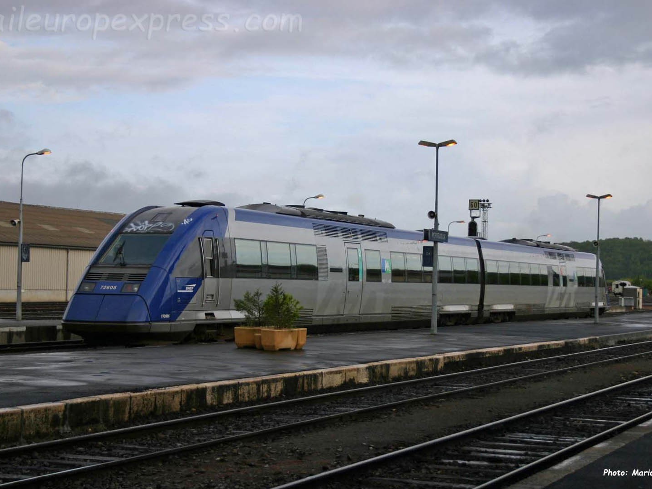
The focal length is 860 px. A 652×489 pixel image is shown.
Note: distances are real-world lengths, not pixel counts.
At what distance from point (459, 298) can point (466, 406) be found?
815 inches

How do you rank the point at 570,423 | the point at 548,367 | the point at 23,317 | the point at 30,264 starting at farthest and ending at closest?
the point at 30,264 → the point at 23,317 → the point at 548,367 → the point at 570,423

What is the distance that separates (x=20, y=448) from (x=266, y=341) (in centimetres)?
1065

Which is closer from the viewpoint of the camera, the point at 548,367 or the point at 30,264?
the point at 548,367

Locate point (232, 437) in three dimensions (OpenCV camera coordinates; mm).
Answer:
(-1083, 2229, 9919)

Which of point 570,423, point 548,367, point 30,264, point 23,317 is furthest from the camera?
point 30,264

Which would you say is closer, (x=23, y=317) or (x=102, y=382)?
(x=102, y=382)

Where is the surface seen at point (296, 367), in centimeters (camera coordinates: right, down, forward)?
(-54, 228, 1583)

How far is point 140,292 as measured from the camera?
64.6 feet

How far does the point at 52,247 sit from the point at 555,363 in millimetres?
42815

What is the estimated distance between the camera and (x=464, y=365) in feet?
66.7

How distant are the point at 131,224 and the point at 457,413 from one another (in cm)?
1153

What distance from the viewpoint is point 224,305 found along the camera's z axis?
21.8 meters

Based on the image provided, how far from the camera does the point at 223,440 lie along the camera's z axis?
973 centimetres

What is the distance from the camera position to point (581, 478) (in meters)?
7.74

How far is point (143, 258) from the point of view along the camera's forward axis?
67.2 feet

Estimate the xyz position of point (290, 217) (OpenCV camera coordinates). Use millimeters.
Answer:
(-1022, -774, 24850)

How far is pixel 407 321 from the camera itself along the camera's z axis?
99.7 feet

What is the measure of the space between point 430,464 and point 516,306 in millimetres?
30976

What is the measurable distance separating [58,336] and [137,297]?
8218mm

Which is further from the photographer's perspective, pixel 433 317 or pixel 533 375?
pixel 433 317

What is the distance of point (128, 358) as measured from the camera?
1687 centimetres

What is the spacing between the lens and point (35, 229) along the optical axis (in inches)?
2361
